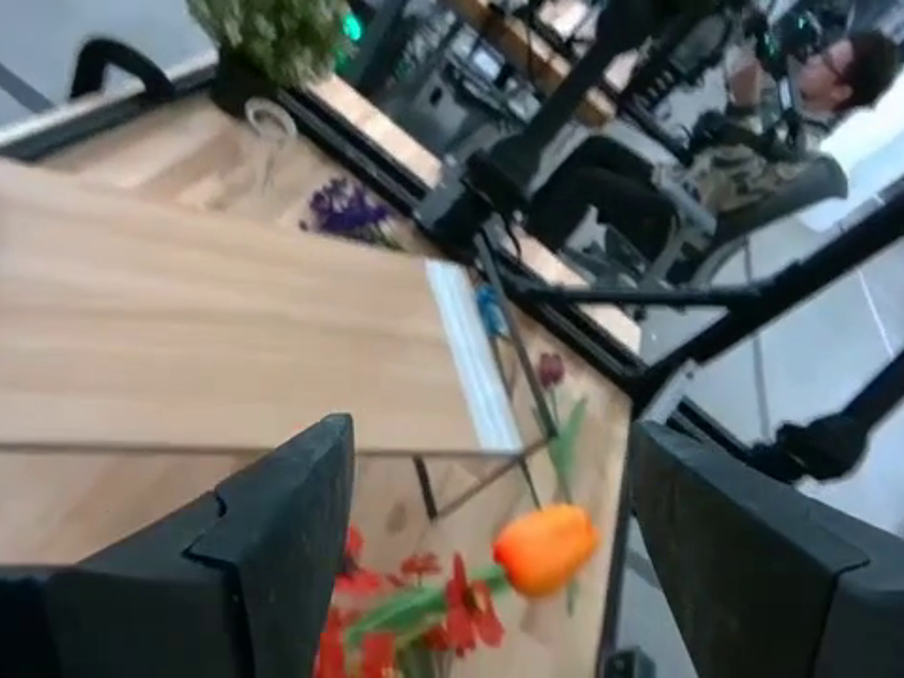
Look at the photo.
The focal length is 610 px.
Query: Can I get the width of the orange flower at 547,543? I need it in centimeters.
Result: 4.2
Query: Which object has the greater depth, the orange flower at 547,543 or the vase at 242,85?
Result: vase
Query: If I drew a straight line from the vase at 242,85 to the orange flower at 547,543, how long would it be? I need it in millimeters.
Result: 660
